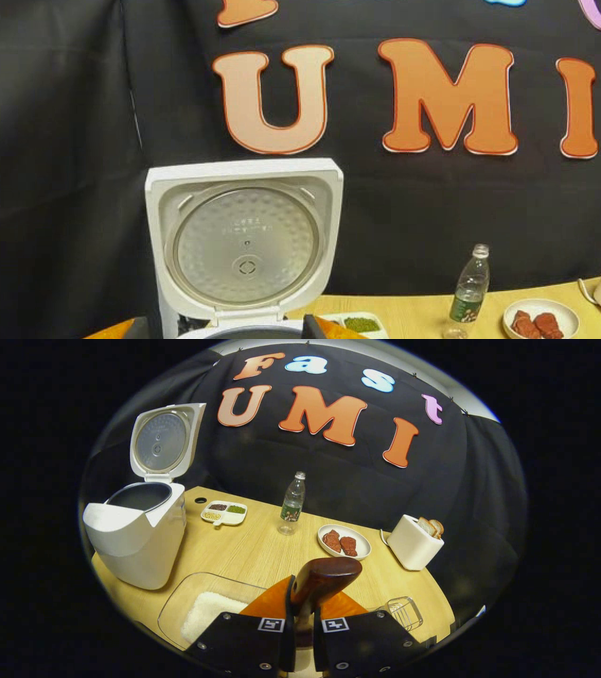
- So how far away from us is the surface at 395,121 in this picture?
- Roughly 80.6cm.
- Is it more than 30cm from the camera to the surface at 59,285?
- Yes.
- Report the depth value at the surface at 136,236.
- Roughly 90.9cm.
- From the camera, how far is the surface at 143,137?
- Roughly 96.2cm.
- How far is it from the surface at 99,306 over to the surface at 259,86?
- Roughly 80.9cm.
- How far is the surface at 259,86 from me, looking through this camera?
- Roughly 87.6cm.
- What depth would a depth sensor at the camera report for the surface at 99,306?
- Roughly 71.9cm.
